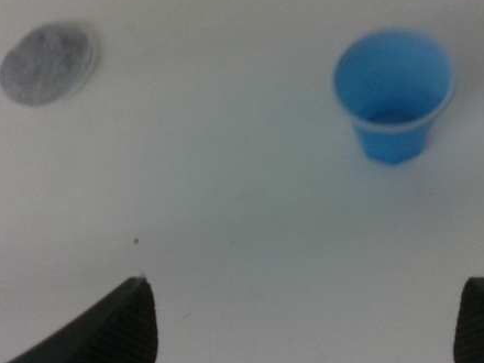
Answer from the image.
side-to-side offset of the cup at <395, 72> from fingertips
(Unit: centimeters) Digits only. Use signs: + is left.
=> -6.8
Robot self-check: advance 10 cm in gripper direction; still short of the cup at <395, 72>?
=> Yes
